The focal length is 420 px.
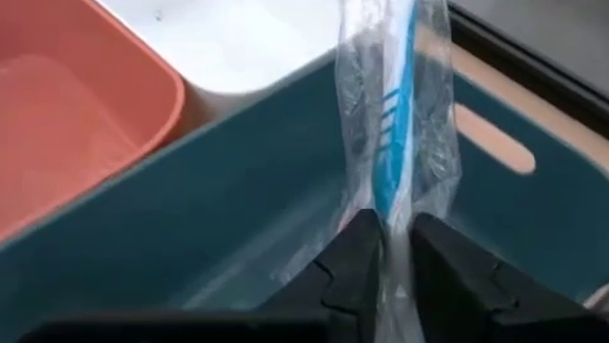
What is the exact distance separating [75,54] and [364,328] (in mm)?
267

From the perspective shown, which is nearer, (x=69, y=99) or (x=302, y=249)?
(x=302, y=249)

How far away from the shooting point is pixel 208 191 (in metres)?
0.176

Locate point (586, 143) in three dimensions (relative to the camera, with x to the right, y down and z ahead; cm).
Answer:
(19.2, -1.9, 26.3)

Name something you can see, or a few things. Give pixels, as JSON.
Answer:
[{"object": "clear wrapper", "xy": [390, 115]}]

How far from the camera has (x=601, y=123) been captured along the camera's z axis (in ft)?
0.871

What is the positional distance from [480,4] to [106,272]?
2.029 meters

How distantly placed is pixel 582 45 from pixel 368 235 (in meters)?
2.036

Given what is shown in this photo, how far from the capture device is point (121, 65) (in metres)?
0.216

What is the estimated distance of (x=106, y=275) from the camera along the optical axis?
0.164 m

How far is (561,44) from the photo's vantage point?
164.5cm

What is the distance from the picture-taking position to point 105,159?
0.249 metres

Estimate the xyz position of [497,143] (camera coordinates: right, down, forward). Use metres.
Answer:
(0.092, -0.013, 0.190)

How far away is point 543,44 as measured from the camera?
164.4 centimetres

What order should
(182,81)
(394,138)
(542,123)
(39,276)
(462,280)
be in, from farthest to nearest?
1. (542,123)
2. (182,81)
3. (39,276)
4. (394,138)
5. (462,280)

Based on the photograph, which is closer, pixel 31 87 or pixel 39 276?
pixel 39 276

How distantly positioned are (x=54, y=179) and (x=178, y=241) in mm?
105

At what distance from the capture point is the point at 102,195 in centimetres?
14.5
